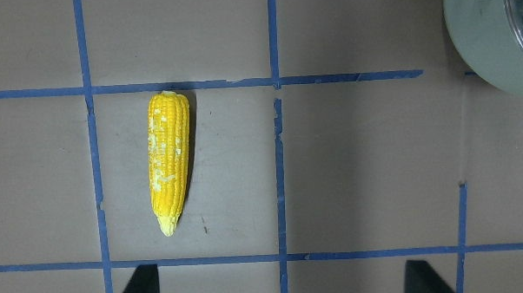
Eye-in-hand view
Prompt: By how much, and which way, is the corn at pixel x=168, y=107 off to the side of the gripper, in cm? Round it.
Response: Left by 11 centimeters.

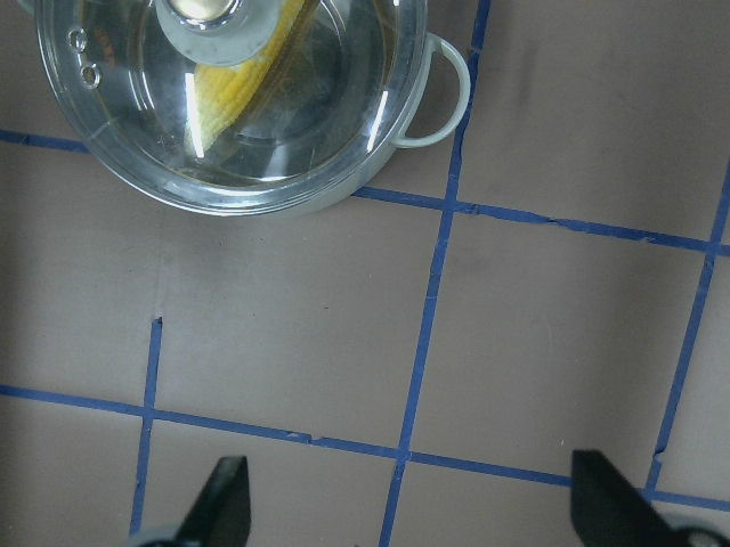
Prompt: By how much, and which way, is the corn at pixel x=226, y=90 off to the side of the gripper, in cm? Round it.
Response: Left by 11 centimeters.

